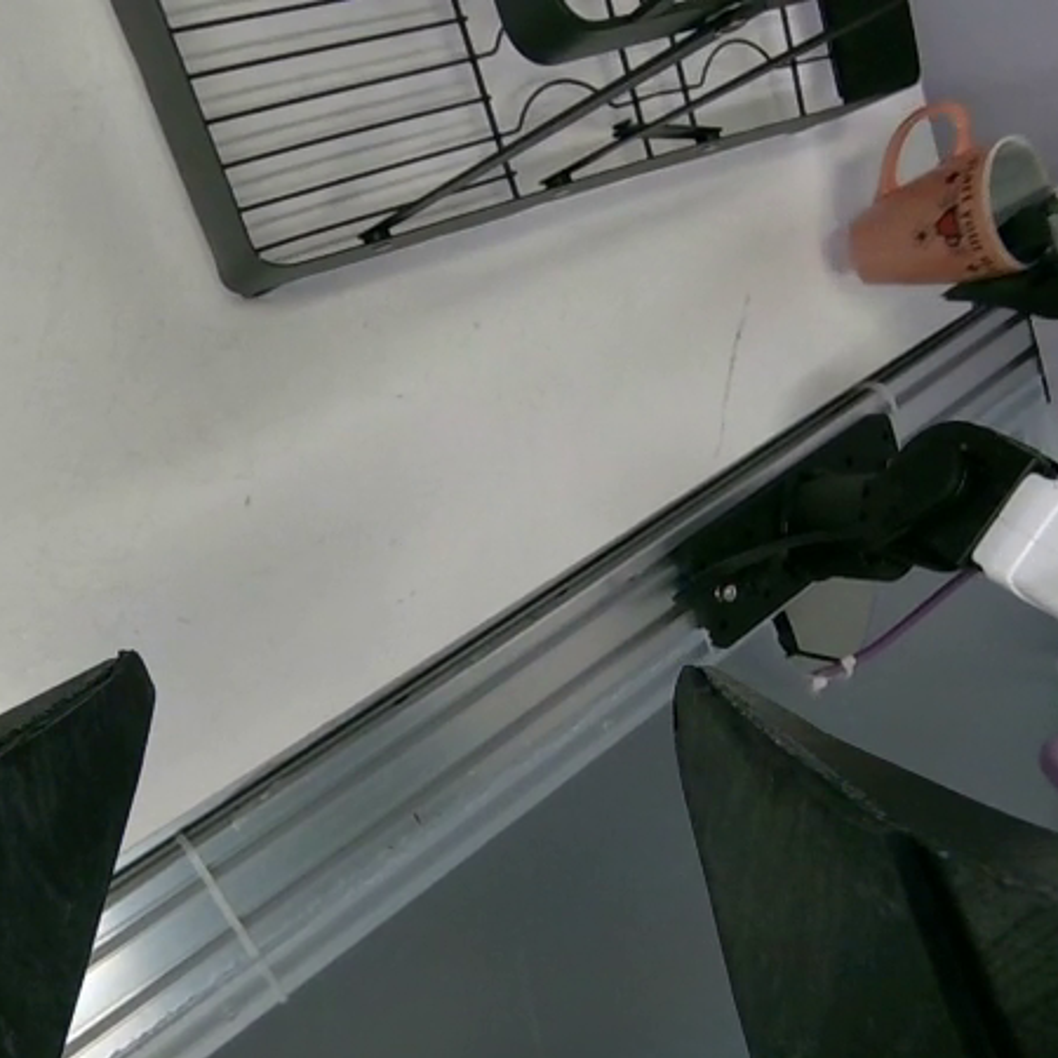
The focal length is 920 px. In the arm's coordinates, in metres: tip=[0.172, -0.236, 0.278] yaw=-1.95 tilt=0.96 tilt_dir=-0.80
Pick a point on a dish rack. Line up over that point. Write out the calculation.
Dish rack: at (342, 130)
Spot straight below the gripper: (103, 588)
Gap right in the picture: about 0.097 m
Gap up in the picture: about 0.205 m
Picture right, in the arm's axes = (cos(yaw), sin(yaw)) = (cos(-1.95), sin(-1.95)) = (-0.370, -0.929)
Picture up, in the arm's axes = (-sin(yaw), cos(yaw)) = (0.929, -0.370)
Move = gap right * picture right + gap up * picture up = 0.097 * (-0.370, -0.929) + 0.205 * (0.929, -0.370) = (0.155, -0.166) m
Goal = tip + move = (0.172, -0.236) + (0.155, -0.166) = (0.327, -0.402) m
Distance to move = sqrt(0.155^2 + (-0.166)^2) = 0.227 m
Lined up already (within 0.02 m)? 0.227 >= 0.02, so no
